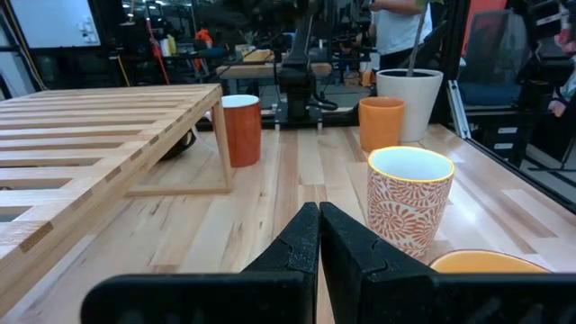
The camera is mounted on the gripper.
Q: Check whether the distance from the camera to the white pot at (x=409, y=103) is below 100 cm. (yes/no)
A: Yes.
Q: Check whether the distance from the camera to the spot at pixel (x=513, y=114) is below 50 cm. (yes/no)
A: No.
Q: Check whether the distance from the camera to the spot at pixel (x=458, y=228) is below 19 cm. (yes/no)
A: No.
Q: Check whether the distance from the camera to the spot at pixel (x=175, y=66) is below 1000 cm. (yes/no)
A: Yes.
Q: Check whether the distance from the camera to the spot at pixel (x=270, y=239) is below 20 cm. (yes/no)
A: No.
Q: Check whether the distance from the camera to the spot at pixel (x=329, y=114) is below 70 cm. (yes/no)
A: No.
